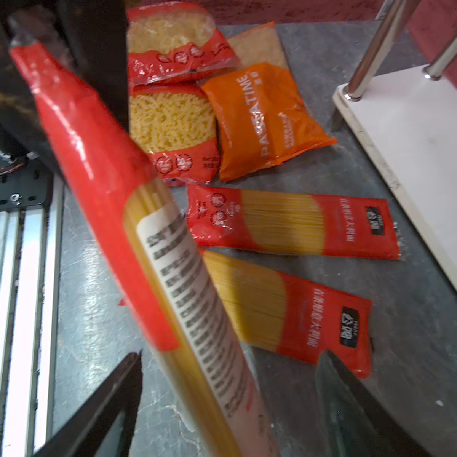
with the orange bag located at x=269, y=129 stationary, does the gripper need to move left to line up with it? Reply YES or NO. NO
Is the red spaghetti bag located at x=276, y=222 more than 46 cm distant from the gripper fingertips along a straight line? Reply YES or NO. NO
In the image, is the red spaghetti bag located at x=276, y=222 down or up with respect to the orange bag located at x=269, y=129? down
